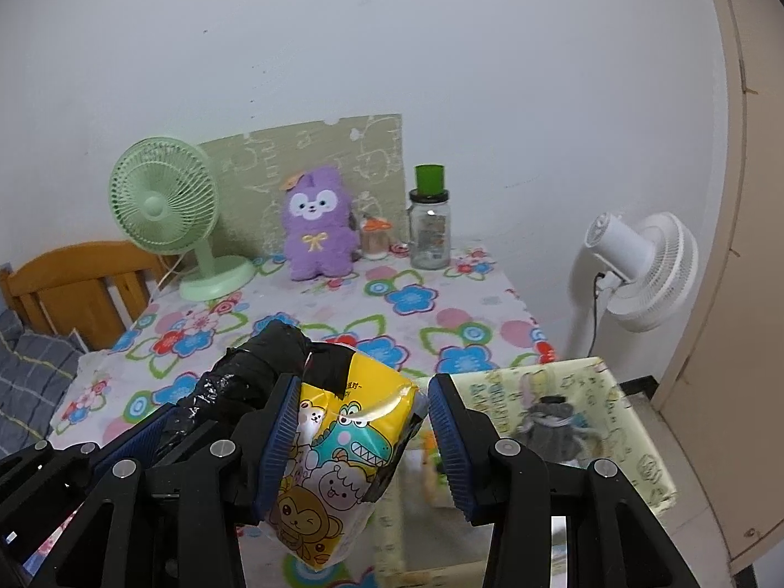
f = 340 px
<question>Tell me if the purple plush is wider than 3 inches.</question>
<answer>Yep.</answer>
<question>In the actual world, the purple plush @ x=319, y=245 is how far from the cartoon packet @ x=350, y=442? Report lengths in inches.</question>
<answer>The estimated distance from the cartoon packet @ x=350, y=442 to the purple plush @ x=319, y=245 is 21.1 inches.</answer>
<question>What's nearer the camera in this picture, the cartoon packet or the pale yellow fabric basket?</question>
<answer>Depth-wise, of the cartoon packet and the pale yellow fabric basket, the nearer is the cartoon packet.</answer>
